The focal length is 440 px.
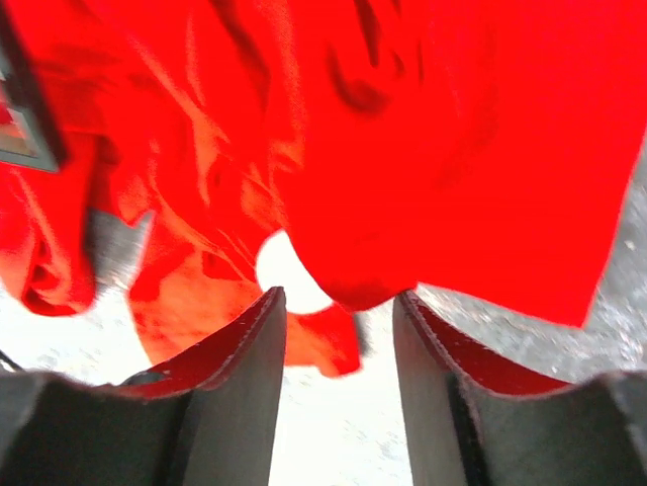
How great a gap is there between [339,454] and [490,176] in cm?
17.5

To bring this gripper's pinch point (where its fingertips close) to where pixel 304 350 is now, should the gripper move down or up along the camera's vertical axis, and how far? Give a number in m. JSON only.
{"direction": "down", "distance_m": 0.039}

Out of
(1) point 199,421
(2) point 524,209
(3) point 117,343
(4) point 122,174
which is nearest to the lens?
(1) point 199,421

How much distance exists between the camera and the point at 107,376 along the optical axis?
28.7 cm

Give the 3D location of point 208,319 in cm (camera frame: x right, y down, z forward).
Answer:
(-6.4, 4.3, 24.8)

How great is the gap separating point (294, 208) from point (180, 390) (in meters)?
0.113

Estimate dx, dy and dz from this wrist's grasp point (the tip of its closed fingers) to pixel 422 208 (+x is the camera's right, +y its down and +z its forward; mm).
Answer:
(37, -32, 35)

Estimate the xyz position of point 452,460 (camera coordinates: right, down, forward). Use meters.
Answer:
(0.020, 0.034, 0.066)

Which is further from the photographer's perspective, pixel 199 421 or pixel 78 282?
pixel 78 282

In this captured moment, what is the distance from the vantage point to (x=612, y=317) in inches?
7.44

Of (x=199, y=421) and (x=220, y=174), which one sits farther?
(x=220, y=174)

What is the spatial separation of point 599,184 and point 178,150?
7.31 inches

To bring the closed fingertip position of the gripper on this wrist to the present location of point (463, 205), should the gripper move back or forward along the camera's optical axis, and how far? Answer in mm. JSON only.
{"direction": "forward", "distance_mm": 35}

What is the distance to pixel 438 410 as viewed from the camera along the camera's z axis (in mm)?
75

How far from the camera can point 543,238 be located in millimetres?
183

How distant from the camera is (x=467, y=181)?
181 millimetres

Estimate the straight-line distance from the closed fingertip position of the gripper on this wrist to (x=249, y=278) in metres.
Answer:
0.083

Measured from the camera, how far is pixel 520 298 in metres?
0.193

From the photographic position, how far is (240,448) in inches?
3.13

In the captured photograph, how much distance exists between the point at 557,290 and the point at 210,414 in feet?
0.565

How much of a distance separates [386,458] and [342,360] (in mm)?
70

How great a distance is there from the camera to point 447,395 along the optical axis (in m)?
0.069

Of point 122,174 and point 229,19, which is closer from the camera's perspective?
point 229,19

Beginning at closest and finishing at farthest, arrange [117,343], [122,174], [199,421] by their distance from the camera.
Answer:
[199,421]
[122,174]
[117,343]

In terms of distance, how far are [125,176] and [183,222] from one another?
0.047 meters

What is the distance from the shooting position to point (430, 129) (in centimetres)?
17.2

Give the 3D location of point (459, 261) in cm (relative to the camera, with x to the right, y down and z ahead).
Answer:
(6.1, 0.8, 19.2)
